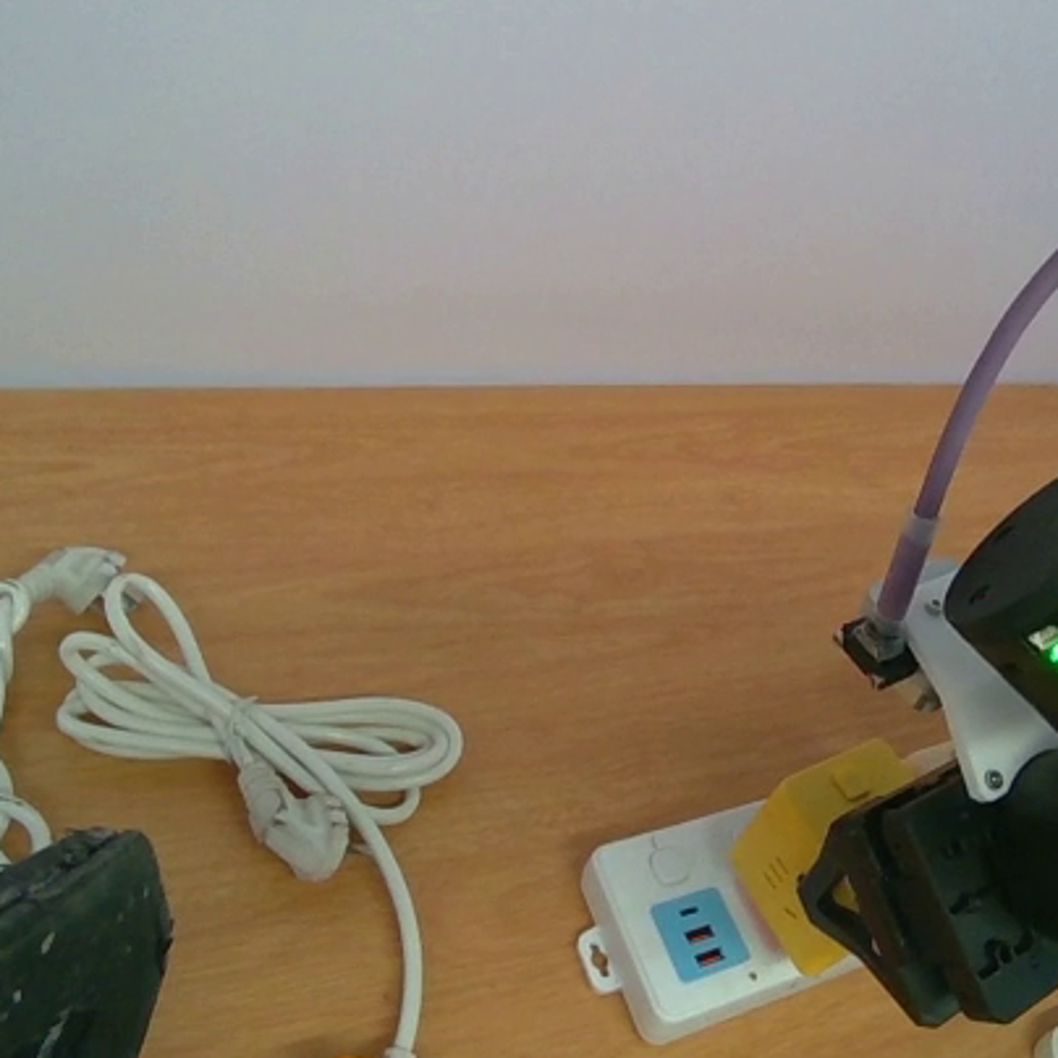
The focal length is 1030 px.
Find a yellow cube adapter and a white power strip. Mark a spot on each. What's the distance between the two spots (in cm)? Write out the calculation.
Yellow cube adapter: pixel (784, 836), depth: about 39.2 cm
White power strip: pixel (679, 941), depth: about 41.8 cm
Difference in the image plane: about 6.4 cm
Depth difference = 41.8 - 39.2 = 2.6 cm
Distance = sqrt(difference in the image plane^2 + depth difference^2) = sqrt(6.4^2 + 2.6^2) = 6.9 cm
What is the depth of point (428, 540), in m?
0.58
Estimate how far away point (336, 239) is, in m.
0.59
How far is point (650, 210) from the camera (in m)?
0.64
